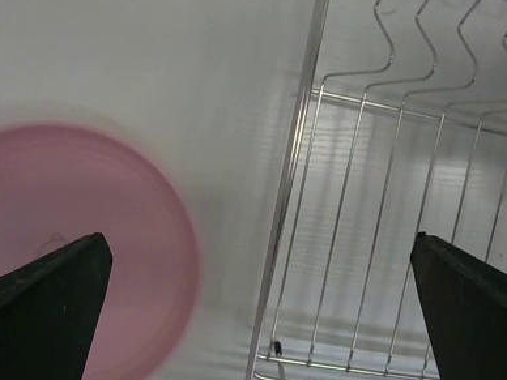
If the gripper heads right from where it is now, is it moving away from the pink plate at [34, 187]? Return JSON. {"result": true}
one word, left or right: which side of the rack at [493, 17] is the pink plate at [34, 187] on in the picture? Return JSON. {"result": "left"}
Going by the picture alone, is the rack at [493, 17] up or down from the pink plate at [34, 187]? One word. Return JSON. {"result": "up"}
